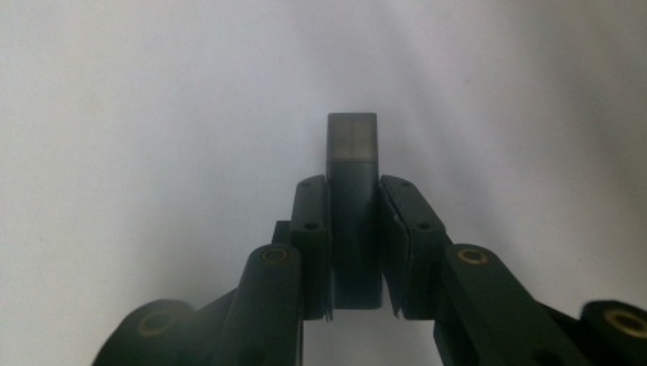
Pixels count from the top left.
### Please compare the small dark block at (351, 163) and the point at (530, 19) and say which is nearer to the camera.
That would be the small dark block at (351, 163).

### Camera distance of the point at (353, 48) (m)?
Around 0.138 metres.

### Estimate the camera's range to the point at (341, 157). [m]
About 0.095 metres.

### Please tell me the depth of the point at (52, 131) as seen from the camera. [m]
0.145 metres.

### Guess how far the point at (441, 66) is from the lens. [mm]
Around 133 millimetres.

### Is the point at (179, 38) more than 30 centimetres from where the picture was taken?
nope

